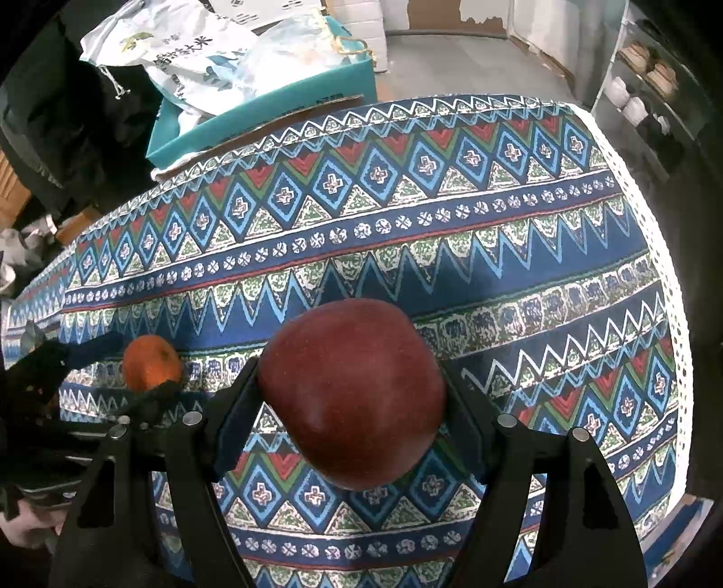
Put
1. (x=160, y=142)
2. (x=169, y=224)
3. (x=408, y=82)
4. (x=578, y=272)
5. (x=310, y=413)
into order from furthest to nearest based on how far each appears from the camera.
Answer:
(x=408, y=82)
(x=160, y=142)
(x=169, y=224)
(x=578, y=272)
(x=310, y=413)

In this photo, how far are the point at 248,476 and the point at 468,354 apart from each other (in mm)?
160

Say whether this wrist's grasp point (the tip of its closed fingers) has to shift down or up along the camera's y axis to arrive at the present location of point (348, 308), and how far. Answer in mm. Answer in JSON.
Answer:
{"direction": "up", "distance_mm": 30}

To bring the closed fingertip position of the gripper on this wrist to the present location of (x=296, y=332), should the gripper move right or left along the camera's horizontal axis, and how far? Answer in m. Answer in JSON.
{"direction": "left", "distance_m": 0.021}

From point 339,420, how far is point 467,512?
0.382 feet

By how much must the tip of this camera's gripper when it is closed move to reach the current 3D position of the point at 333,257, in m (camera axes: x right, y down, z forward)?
(-0.012, -0.060, 0.053)

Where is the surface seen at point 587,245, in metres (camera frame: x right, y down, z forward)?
(0.168, -0.033, 0.142)

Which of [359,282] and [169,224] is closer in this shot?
[359,282]

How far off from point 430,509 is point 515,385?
0.09 metres

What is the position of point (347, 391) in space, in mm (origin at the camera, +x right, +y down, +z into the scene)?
(-1, 32, 86)

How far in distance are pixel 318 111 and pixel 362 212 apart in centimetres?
24.4

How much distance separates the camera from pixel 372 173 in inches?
7.41

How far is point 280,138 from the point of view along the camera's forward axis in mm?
195

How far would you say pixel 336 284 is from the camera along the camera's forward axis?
0.18 meters

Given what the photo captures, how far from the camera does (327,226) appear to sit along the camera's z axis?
188mm

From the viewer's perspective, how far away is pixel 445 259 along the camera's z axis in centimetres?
16.9

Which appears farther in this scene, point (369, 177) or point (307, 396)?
point (369, 177)

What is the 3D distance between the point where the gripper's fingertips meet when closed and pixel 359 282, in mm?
64

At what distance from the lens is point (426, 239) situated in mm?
175

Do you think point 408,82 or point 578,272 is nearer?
point 578,272

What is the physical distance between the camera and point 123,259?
209 millimetres

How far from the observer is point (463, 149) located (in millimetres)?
178

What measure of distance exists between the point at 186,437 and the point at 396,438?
6.8 centimetres

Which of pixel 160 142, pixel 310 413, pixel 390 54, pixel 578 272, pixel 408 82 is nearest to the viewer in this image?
pixel 310 413

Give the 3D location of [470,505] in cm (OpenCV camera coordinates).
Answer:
(7.0, 12.4, 11.5)

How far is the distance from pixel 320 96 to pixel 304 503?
424 mm

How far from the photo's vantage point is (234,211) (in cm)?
19.7
